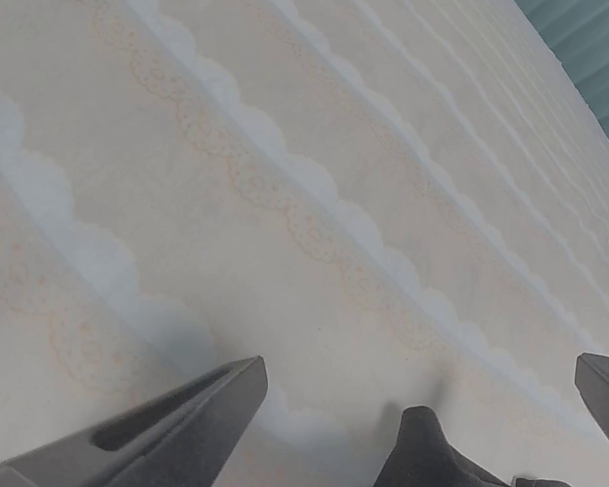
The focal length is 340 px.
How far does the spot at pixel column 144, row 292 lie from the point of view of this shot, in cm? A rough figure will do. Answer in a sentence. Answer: The spot at pixel column 144, row 292 lies at roughly 10 cm from the camera.
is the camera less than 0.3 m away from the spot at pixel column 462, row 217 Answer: Yes
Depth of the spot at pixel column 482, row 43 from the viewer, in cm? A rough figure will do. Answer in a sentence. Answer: The camera is separated from the spot at pixel column 482, row 43 by 33 cm.
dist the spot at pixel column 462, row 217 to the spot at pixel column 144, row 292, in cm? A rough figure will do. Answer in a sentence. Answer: The 3D distance between the spot at pixel column 462, row 217 and the spot at pixel column 144, row 292 comes to 17 cm.
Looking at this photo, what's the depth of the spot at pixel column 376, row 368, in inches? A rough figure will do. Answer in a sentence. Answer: The z-distance from the camera to the spot at pixel column 376, row 368 is 5 in.
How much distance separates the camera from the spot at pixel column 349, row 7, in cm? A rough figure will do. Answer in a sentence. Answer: Looking through the camera, the spot at pixel column 349, row 7 is about 20 cm away.
